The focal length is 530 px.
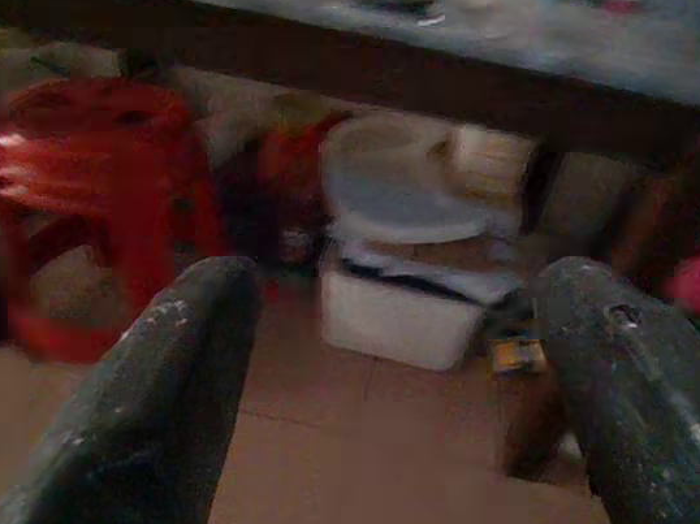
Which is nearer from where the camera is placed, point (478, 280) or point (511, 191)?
point (478, 280)

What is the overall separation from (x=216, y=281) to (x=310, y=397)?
903 millimetres

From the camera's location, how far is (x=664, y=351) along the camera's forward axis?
0.07 meters

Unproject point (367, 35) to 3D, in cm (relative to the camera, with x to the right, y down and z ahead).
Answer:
(1.6, -20.5, 47.5)

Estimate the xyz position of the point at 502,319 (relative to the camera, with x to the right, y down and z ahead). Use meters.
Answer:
(0.285, 0.107, 0.983)

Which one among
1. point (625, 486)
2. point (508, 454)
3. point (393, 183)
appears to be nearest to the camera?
point (625, 486)

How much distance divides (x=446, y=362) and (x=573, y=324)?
36.98 inches

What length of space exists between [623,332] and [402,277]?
0.84 metres

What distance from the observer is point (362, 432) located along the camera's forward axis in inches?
35.92

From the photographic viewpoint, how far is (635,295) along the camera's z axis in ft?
0.25

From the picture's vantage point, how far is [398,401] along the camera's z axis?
0.96 m

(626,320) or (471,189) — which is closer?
(626,320)

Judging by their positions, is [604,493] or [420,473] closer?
[604,493]

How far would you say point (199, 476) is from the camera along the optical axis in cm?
6.9

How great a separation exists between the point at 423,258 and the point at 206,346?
85.0cm

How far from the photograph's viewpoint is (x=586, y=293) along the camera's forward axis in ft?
0.27

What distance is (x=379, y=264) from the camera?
0.90 meters

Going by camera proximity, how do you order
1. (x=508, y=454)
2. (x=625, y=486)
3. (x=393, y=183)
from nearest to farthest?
1. (x=625, y=486)
2. (x=508, y=454)
3. (x=393, y=183)

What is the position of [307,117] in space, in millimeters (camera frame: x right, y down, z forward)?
(-87, -298, 1093)

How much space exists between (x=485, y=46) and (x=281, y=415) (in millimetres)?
686

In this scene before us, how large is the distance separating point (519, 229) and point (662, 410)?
1.00 metres

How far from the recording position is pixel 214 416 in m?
0.07

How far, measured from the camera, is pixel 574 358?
81 millimetres
